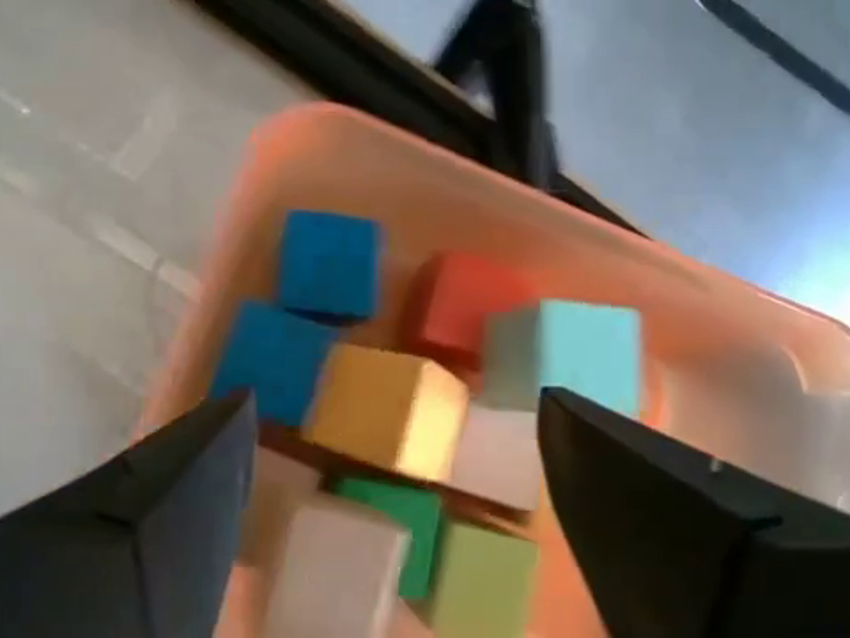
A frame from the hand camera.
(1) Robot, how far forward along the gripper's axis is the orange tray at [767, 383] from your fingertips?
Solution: roughly 8.0 centimeters
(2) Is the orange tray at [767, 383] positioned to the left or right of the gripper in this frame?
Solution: right
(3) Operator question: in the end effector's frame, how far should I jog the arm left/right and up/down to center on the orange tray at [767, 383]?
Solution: right by 13.7 centimeters and down by 3.5 centimeters
